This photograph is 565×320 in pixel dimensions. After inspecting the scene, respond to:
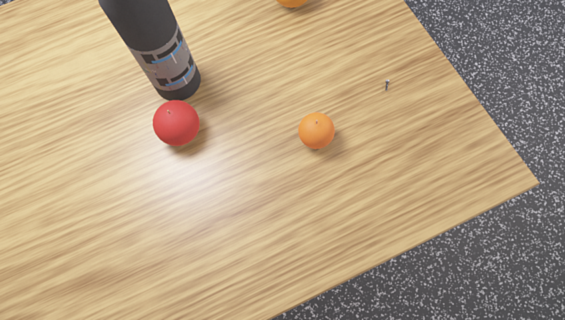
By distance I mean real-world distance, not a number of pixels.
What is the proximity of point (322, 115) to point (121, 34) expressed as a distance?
33.1cm

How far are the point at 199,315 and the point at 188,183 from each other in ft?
0.70

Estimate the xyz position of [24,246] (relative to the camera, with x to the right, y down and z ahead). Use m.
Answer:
(-0.430, 0.144, 0.696)

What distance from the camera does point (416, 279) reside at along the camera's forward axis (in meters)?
1.35

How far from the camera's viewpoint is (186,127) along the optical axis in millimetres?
691

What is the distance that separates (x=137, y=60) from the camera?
0.67m

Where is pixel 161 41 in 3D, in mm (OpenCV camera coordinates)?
(-181, -177, 626)

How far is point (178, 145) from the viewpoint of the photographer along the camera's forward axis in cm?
71.7

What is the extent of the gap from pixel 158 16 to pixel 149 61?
90mm

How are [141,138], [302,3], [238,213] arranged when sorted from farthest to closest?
[302,3]
[141,138]
[238,213]

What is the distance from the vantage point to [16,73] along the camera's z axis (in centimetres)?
82.3

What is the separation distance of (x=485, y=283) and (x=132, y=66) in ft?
4.00

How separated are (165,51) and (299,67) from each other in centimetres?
25.7

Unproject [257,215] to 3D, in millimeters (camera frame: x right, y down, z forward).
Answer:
(-41, 92, 691)

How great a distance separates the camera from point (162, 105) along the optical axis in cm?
70.1

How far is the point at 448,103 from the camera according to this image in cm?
74.4

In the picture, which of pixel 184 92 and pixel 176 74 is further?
pixel 184 92

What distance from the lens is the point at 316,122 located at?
676 mm

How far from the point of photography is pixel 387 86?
0.76 m

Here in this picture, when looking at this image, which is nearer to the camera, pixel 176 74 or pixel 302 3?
pixel 176 74

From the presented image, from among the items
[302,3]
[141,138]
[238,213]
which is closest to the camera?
[238,213]

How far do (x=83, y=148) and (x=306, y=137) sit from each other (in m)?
0.41
